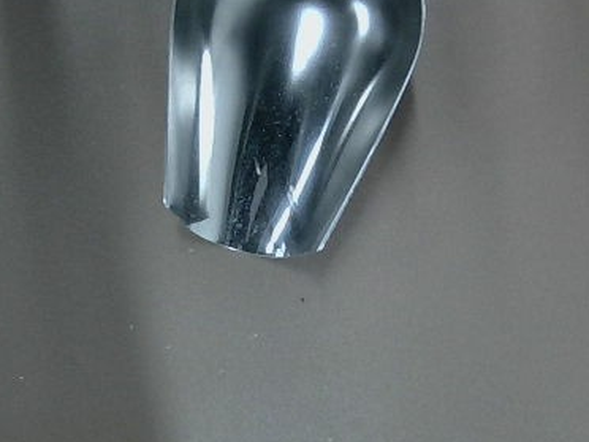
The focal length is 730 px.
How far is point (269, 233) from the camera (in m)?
0.308
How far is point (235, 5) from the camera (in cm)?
28.4
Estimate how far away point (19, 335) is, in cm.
32.5
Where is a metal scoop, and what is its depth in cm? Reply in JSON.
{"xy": [292, 87], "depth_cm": 29.0}
